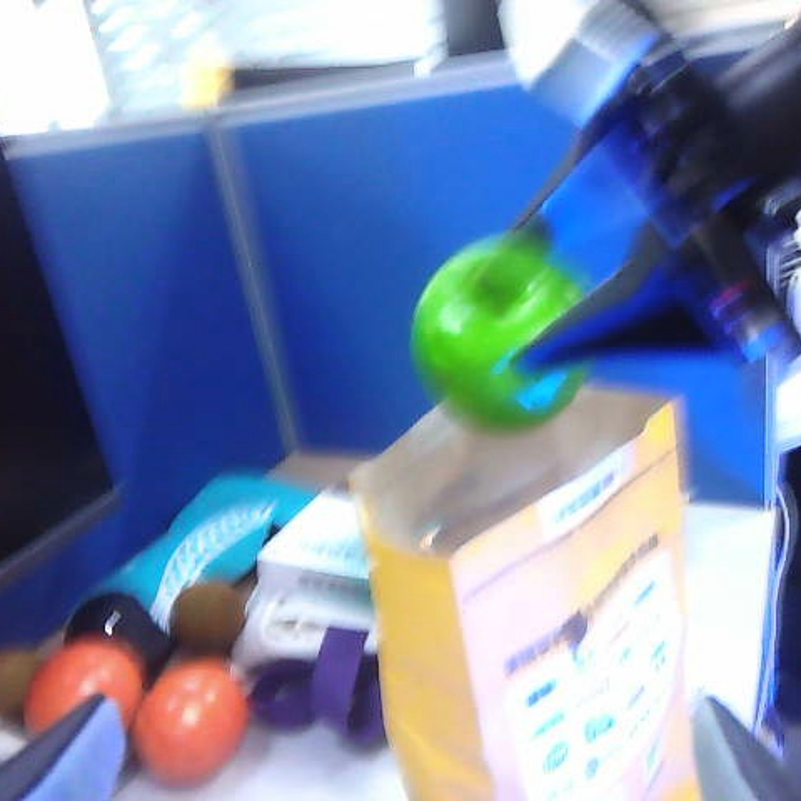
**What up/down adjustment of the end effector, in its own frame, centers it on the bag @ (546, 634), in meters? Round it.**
down by 0.16

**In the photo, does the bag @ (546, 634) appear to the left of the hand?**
No.

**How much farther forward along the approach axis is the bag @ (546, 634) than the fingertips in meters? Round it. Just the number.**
0.17

